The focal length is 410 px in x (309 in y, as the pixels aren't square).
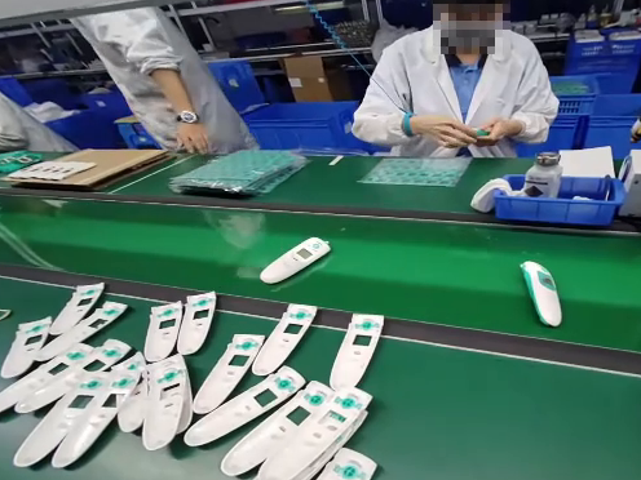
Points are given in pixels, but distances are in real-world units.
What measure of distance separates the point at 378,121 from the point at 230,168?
410 mm

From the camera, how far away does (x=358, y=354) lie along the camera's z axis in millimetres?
485

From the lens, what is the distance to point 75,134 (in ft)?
13.054

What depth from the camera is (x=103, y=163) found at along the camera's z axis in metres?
1.468

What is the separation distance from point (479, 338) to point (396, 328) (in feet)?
0.359

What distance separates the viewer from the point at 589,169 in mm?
752

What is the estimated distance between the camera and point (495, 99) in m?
1.073

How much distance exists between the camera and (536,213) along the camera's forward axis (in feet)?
2.100

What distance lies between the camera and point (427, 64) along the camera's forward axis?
106.9 centimetres

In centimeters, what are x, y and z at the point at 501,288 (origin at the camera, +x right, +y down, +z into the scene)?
(37.6, 13.3, 78.3)

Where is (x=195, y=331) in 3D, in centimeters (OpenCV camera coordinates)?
(-17.3, 17.6, 60.6)

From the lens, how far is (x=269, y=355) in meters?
0.517

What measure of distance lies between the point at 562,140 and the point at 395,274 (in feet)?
4.418

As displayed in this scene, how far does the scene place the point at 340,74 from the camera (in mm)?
3415

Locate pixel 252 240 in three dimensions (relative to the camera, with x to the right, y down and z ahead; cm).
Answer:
(-29.9, 1.2, 199.6)

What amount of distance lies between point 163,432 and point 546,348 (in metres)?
0.435

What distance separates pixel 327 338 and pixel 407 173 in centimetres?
62.5
